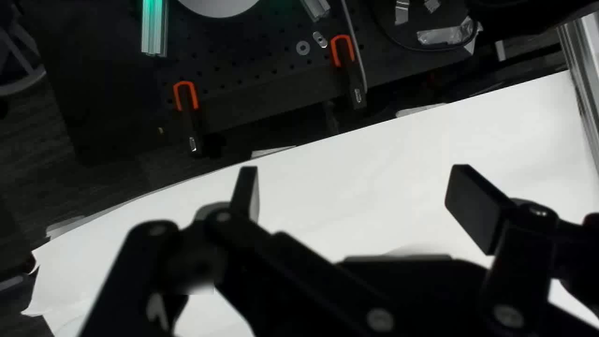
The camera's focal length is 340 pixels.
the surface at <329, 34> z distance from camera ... 0.447 m
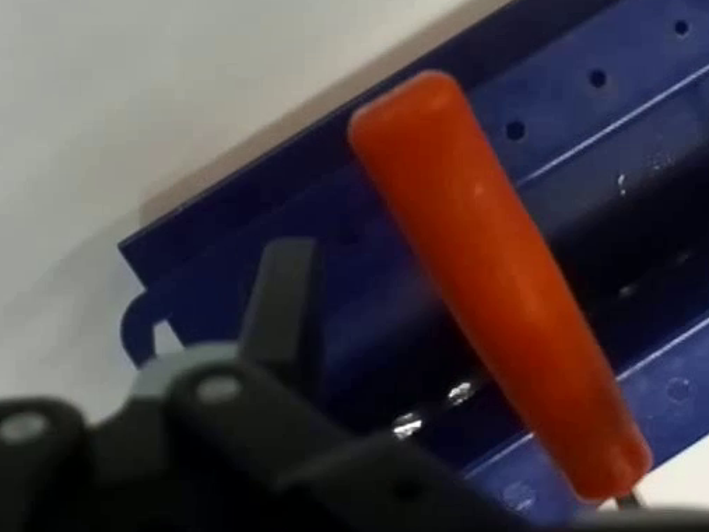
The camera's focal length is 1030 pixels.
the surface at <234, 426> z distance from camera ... 0.103 m
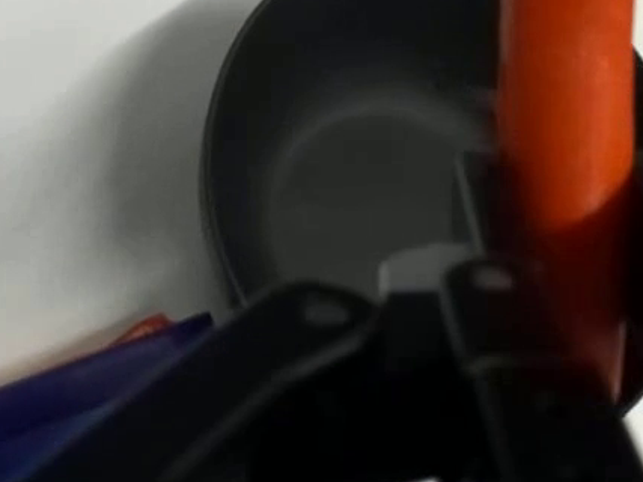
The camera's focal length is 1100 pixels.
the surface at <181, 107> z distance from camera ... 0.378 m
